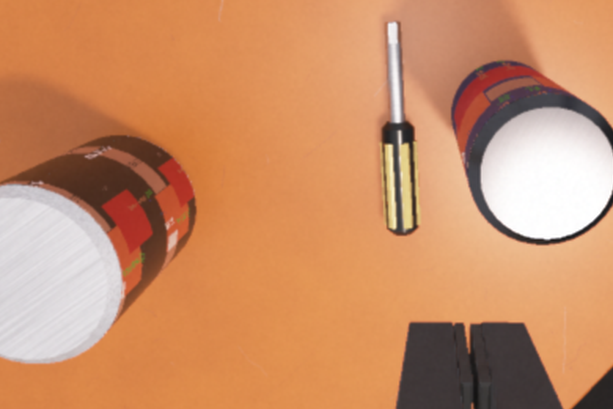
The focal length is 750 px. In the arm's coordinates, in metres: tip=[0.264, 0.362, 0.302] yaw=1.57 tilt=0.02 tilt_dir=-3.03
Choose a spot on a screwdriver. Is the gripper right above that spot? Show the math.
Screwdriver: pixel (398, 147)
Where the gripper would land: (434, 120)
Error right in the picture ≈ -0.018 m
Error up in the picture ≈ -0.010 m
Picture right, in the arm's axes = (cos(yaw), sin(yaw)) = (cos(1.57), sin(1.57)) = (0.001, 1.000)
Picture up, in the arm's axes = (-sin(yaw), cos(yaw)) = (-1.000, 0.001)
Move = error right · picture right + error up · picture up = -0.018 · (0.001, 1.000) + (-0.010) · (-1.000, 0.001) = (0.010, -0.018) m
Target = tip + move = (0.264, 0.362) + (0.010, -0.018) = (0.274, 0.344) m
Length of the move = √(0.010² + (-0.018)²) = 0.021 m
Lined up (within 0.02 m)? 0.021 ≥ 0.02, so no
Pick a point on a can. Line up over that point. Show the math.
Can: pixel (535, 154)
Where the gripper would land: (434, 120)
Error right in the picture ≈ 0.031 m
Error up in the picture ≈ 0.011 m (measured parallel to the ground, though from here the point appears below the landing spot)
Picture right, in the arm's axes = (cos(yaw), sin(yaw)) = (cos(1.57), sin(1.57)) = (0.001, 1.000)
Picture up, in the arm's axes = (-sin(yaw), cos(yaw)) = (-1.000, 0.001)
Move = error right · picture right + error up · picture up = 0.031 · (0.001, 1.000) + 0.011 · (-1.000, 0.001) = (-0.011, 0.031) m
Target = tip + move = (0.264, 0.362) + (-0.011, 0.031) = (0.253, 0.393) m
Length of the move = √((-0.011)² + 0.031²) = 0.033 m
Lined up already (within 0.02 m)? 0.033 ≥ 0.02, so no
